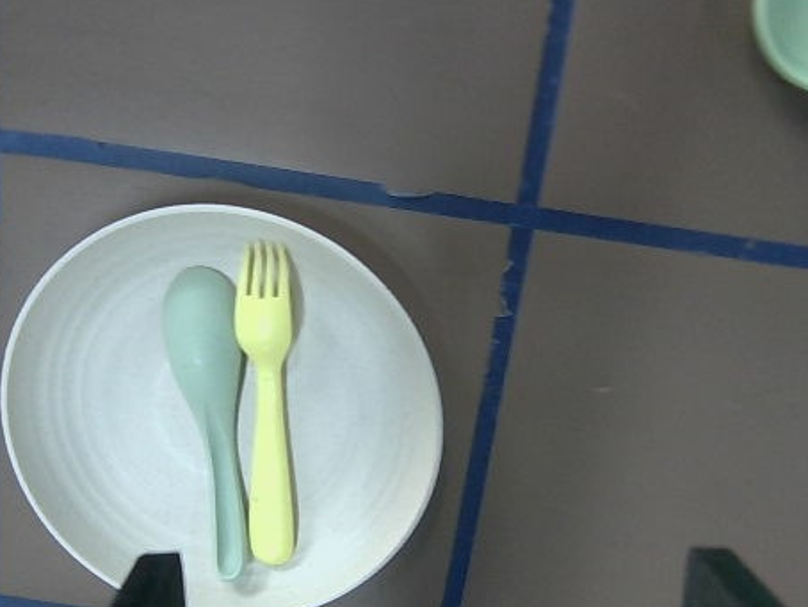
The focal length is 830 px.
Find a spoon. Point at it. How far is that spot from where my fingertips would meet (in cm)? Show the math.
Where the fingertips would meet: at (431, 571), depth ~ 15.9 cm
Spoon: at (198, 319), depth ~ 36.7 cm
Forward = object depth - fingertip depth = 36.7 - 15.9 = 20.8 cm
Right of the fingertips ~ -8.8 cm
Down from the fingertips ~ -6.1 cm
Distance = sqrt(forward**2 + right**2 + down**2) = sqrt(20.8**2 + (-8.8)**2 + (-6.1)**2) = 23.4 cm
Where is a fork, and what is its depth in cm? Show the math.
Pixel: (264, 328)
Opposite edges: (262, 242), (267, 563)
Apparent size = sqrt((267 - 262)**2 + (563 - 242)**2) = 321 px
True size ~ 15.3 cm
Distance from the camera = focal length * true size / apparent size = 830 * 15.3 / 321 = 39.6 cm
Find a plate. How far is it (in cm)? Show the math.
Pixel: (98, 426)
Opposite edges: (12, 328), (432, 492)
Apparent size = sqrt((432 - 12)**2 + (492 - 328)**2) = 451 px
True size ~ 20.0 cm
Distance from the camera = focal length * true size / apparent size = 830 * 20.0 / 451 = 36.8 cm
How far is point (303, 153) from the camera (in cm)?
36.2
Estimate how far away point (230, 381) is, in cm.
37.8
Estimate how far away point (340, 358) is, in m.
0.389
